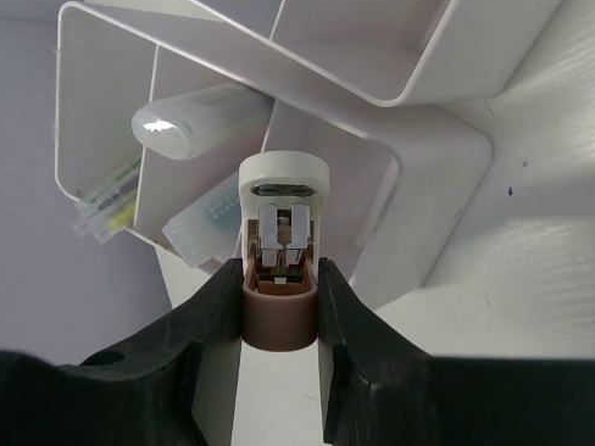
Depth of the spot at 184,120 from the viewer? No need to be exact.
6 in

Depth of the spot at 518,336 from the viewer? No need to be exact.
8 in

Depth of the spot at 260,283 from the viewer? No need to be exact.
5 in

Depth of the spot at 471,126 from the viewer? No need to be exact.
8 in

